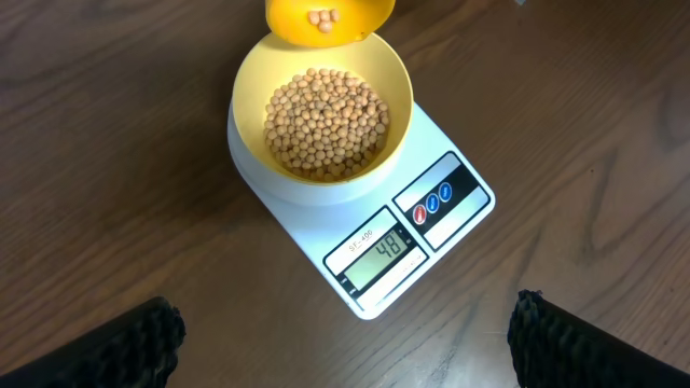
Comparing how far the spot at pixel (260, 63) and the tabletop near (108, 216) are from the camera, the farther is the tabletop near (108, 216).
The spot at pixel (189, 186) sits 30 cm from the camera.
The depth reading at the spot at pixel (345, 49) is 26 cm.
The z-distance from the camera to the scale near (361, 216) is 28 cm.
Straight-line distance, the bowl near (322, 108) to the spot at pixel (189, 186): 13 cm.
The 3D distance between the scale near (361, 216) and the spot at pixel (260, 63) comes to 13 cm.
